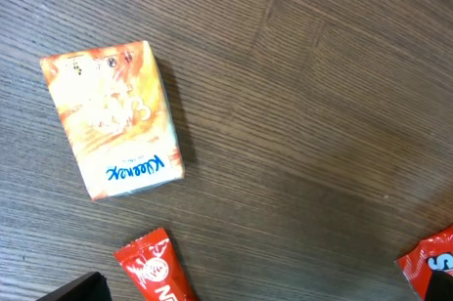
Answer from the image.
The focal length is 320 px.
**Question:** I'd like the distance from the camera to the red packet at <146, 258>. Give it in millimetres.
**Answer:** From the lens, the red packet at <146, 258> is about 195 millimetres away.

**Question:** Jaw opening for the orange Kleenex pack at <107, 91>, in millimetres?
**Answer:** The physical width of the orange Kleenex pack at <107, 91> comes out to 52 millimetres.

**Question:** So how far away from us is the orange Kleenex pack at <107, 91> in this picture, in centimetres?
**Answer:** Measured from the camera, the orange Kleenex pack at <107, 91> is 15.9 centimetres away.

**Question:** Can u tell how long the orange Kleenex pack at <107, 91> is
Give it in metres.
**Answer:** The length of the orange Kleenex pack at <107, 91> is about 0.074 metres.

